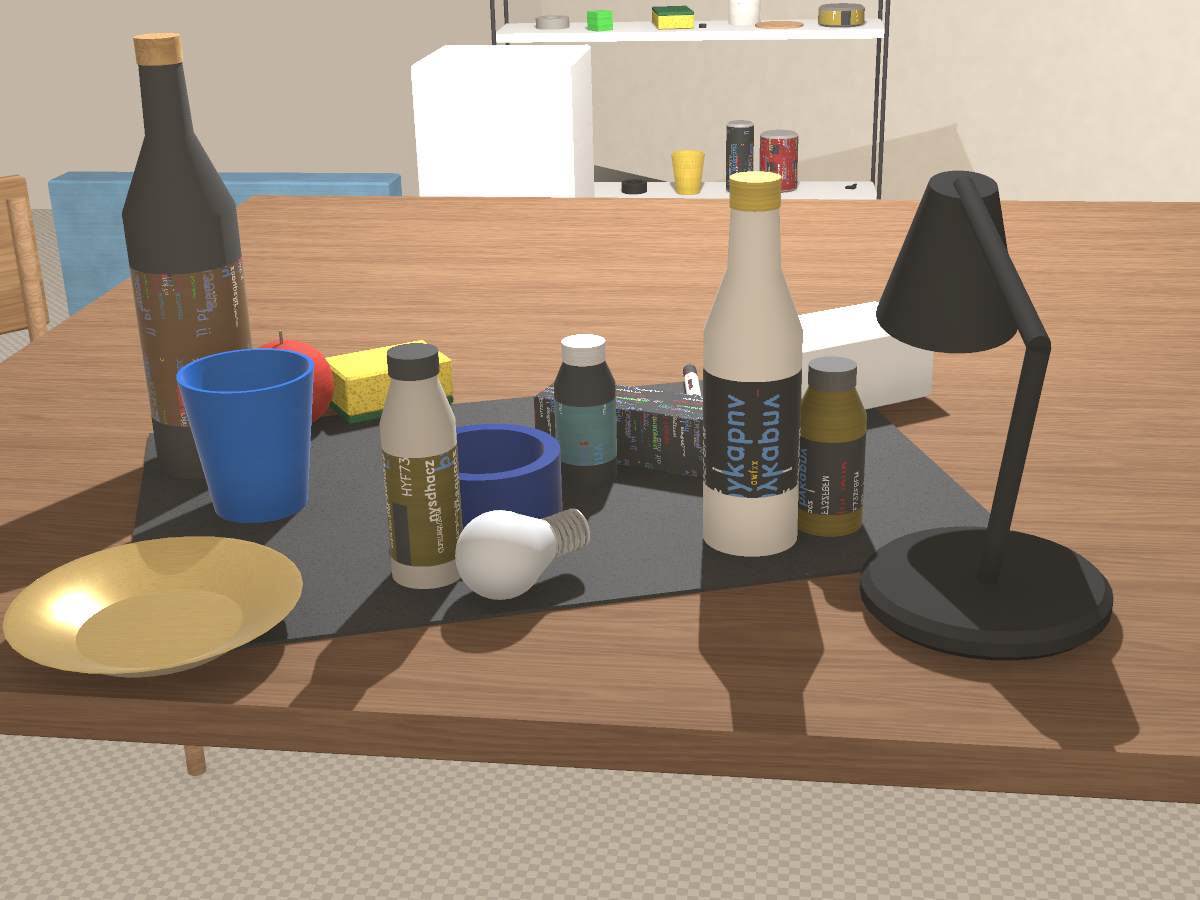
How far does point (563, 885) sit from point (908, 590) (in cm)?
130.2

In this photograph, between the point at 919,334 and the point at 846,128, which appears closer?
the point at 919,334

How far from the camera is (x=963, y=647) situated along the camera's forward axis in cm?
81.8

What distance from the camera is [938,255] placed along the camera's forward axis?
2.944 ft

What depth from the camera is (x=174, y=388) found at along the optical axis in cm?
105.3

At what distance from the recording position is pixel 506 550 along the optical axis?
87.0 cm

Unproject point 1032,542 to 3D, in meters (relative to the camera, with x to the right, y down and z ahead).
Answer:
(0.260, 0.056, 0.913)

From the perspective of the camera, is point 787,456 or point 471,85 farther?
point 471,85

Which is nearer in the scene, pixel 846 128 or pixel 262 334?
pixel 262 334

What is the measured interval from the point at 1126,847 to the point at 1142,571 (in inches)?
51.91

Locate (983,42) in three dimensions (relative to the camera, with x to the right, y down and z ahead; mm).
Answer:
(1188, -1262, 4710)

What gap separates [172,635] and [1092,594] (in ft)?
1.699

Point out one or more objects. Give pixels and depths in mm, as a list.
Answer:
- marker (691, 380): 1211 mm

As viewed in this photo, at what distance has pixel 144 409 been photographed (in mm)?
1220

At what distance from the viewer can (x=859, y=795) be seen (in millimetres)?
2211

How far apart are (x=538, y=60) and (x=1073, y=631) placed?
1.568m

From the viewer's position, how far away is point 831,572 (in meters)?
0.923

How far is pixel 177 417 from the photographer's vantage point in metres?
1.062
